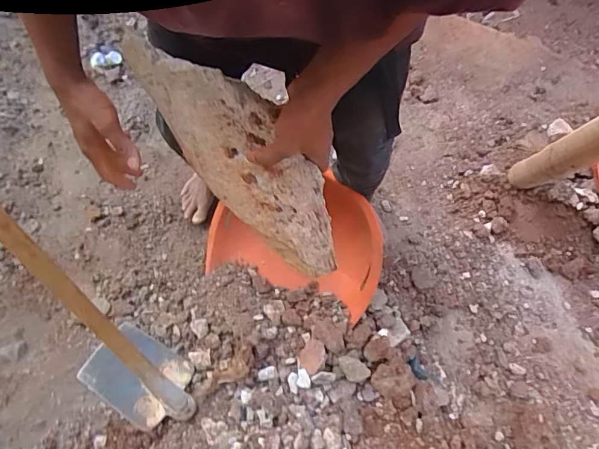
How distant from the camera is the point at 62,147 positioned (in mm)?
1314

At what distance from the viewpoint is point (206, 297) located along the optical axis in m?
1.130

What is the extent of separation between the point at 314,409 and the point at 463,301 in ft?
1.571

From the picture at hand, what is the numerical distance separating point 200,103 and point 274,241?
231mm

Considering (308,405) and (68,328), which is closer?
(308,405)

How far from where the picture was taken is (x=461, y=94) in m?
1.386

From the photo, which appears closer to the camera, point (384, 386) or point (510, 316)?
point (384, 386)

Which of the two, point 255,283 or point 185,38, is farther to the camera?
point 255,283

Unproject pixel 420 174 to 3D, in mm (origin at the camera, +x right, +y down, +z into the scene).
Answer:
(360, -149, 1301)

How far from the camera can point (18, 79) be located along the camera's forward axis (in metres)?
1.370

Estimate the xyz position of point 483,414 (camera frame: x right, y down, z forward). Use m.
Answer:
(0.437, 0.453, 1.041)

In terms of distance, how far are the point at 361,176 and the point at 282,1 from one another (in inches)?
23.40

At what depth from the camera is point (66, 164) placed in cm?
129.5

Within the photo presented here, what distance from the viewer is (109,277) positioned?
1167mm

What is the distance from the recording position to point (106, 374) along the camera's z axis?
3.291ft

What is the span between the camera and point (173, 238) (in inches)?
47.23

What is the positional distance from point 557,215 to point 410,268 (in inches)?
16.53

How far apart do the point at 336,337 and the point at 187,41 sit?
725 millimetres

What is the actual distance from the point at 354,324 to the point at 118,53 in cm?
109.8

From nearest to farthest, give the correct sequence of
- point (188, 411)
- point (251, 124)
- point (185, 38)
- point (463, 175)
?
point (251, 124) → point (185, 38) → point (188, 411) → point (463, 175)

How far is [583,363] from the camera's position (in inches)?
43.64

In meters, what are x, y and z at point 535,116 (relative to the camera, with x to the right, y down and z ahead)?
(0.714, -0.327, 1.327)

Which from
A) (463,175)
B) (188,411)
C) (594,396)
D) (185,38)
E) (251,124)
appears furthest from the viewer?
(463,175)
